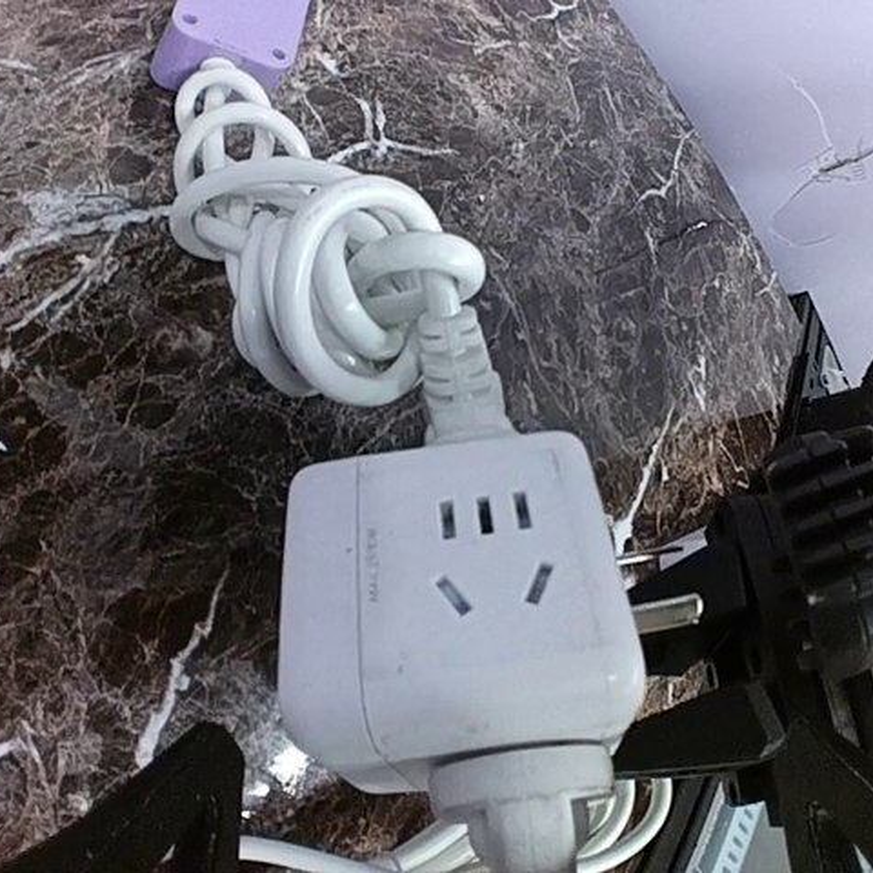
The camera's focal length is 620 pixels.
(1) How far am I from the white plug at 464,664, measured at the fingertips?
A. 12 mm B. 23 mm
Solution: B. 23 mm
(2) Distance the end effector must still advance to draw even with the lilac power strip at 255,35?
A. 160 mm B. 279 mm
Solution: A. 160 mm
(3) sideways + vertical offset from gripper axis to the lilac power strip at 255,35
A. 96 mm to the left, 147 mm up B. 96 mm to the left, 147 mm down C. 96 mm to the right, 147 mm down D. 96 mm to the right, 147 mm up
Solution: A. 96 mm to the left, 147 mm up
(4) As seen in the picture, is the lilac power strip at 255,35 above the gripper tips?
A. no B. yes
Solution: B. yes
